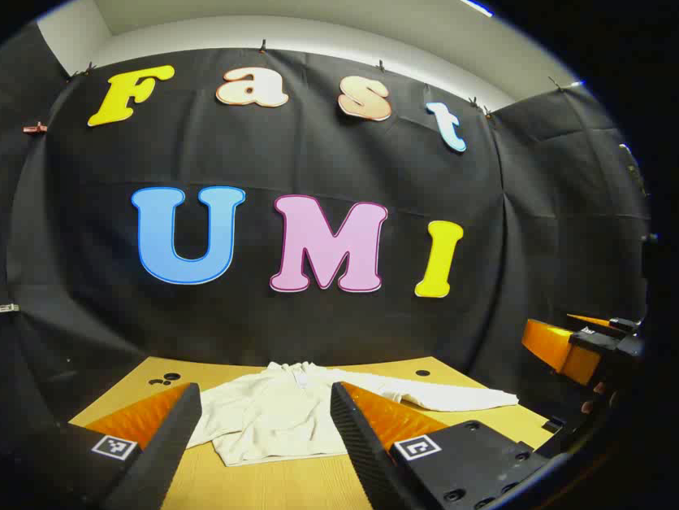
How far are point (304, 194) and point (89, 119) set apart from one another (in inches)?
32.14

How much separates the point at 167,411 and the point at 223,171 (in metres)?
0.72

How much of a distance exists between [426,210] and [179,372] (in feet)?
3.35

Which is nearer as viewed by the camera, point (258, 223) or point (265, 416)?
point (265, 416)

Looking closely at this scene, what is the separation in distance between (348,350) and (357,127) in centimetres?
86.9

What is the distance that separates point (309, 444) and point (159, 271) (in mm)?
650

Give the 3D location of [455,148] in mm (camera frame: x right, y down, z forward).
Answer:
(516, -495, 935)

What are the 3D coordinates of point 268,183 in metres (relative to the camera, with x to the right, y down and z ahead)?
(-0.192, -0.234, 0.696)

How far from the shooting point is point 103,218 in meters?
0.53

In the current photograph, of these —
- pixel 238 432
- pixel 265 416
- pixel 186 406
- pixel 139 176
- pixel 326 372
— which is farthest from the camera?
pixel 326 372

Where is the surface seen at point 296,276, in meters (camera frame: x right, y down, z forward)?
(-0.123, 0.072, 0.745)

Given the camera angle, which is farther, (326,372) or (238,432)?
(326,372)

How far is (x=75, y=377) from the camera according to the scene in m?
0.42

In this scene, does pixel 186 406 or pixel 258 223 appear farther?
pixel 258 223

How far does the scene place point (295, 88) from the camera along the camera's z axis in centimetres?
73.5

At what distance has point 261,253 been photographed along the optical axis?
2.321 ft

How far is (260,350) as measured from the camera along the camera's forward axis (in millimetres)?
777

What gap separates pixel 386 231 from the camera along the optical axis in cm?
82.8

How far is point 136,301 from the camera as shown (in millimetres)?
603

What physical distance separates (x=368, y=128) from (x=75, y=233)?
3.445ft

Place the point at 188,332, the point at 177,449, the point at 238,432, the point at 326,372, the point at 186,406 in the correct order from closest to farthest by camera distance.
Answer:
1. the point at 177,449
2. the point at 186,406
3. the point at 238,432
4. the point at 188,332
5. the point at 326,372

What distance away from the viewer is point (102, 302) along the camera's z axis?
55.0 cm

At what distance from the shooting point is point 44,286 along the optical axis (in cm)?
39.8
